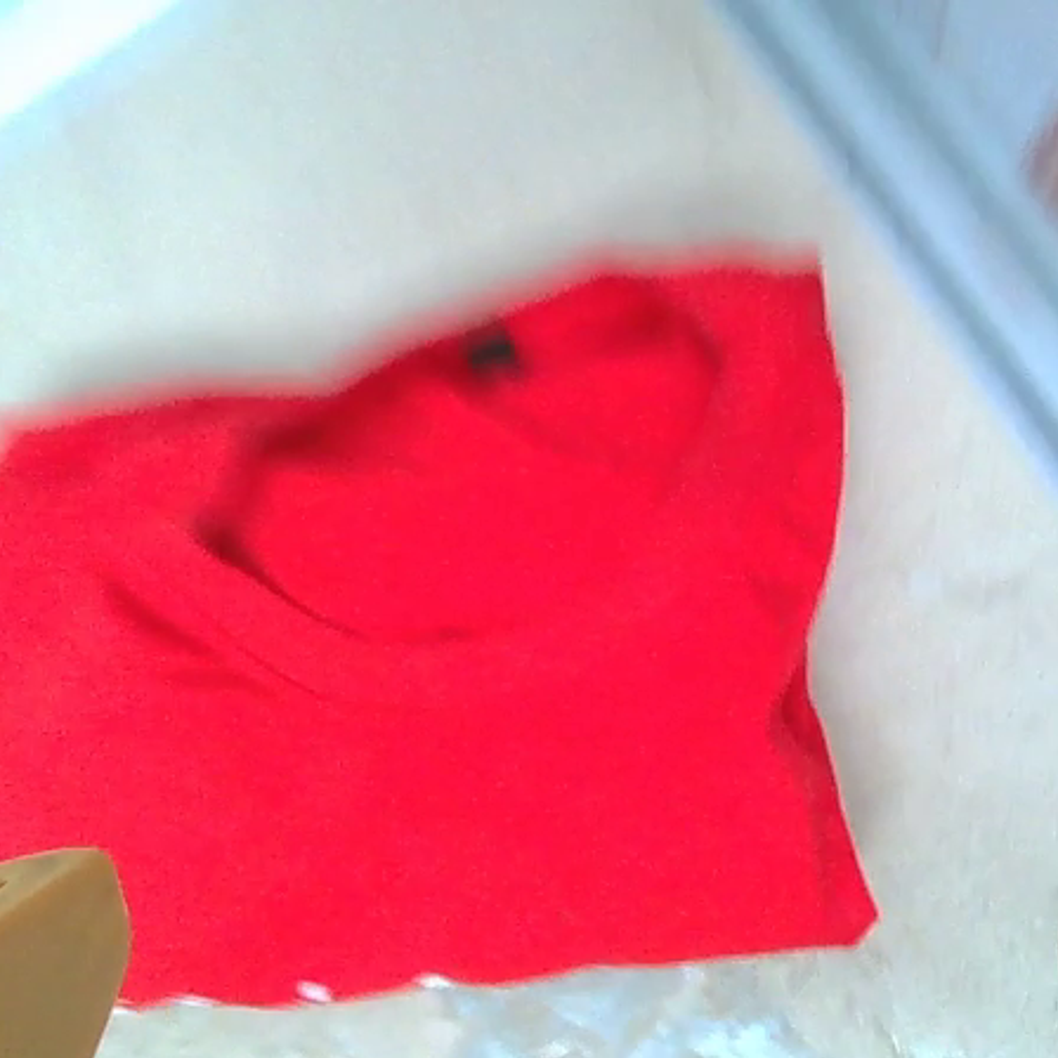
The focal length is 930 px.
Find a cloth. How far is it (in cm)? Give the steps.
Pixel: (405, 662)
Opposite edges: (374, 367), (441, 973)
Apparent size = √((441 − 374)² + (973 − 367)²) = 610 px
Physical size ≈ 17.3 cm
Depth = focal length × physical size / apparent size = 930 × 17.3 / 610 = 26.4 cm
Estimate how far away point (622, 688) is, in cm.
24.1
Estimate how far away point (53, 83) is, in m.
0.352
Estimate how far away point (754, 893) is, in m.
0.234
